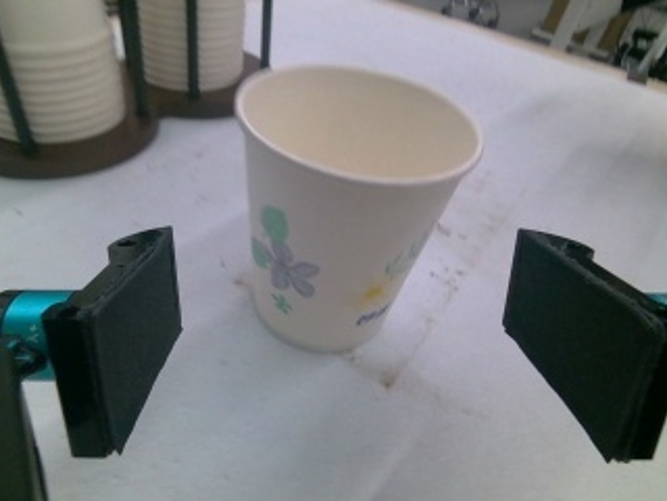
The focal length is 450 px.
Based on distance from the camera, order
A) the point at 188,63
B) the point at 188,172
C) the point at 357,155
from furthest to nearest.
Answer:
the point at 188,63, the point at 188,172, the point at 357,155

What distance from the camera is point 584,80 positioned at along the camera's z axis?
0.462 m

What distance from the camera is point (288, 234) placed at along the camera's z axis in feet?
0.419

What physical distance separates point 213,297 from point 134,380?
9.7 cm

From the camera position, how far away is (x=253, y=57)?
334 millimetres

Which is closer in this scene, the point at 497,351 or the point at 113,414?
the point at 113,414

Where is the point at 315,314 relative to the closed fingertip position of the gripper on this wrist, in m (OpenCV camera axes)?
(-0.008, 0.014, 0.035)

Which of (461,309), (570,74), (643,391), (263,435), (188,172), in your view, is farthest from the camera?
(570,74)

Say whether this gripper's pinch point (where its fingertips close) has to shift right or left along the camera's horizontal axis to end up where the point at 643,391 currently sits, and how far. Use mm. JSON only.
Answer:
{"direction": "right", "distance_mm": 43}

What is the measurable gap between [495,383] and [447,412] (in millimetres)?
25

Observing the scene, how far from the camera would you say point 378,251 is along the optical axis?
12.8cm

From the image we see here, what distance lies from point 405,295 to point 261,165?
0.101 metres

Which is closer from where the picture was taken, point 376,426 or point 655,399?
point 655,399

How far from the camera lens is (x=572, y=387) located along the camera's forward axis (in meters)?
0.084

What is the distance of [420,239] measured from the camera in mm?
133

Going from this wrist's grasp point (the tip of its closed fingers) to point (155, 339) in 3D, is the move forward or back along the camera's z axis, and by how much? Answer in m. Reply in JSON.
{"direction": "back", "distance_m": 0.025}

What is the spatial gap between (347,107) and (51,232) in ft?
0.446

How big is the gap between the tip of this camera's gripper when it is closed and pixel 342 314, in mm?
38

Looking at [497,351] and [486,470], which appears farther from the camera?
[497,351]

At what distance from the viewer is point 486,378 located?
0.558 feet

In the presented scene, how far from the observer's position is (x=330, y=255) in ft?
0.421

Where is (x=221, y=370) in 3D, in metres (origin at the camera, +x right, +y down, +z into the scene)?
(-0.038, 0.041, 0.153)

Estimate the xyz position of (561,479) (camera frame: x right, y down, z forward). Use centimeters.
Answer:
(7.1, 7.2, 14.6)

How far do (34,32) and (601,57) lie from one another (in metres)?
3.339

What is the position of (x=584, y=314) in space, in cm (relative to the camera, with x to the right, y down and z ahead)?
(4.3, 1.1, 8.1)

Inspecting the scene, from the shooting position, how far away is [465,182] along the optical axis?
0.274 metres

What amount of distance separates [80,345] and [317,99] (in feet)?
0.378
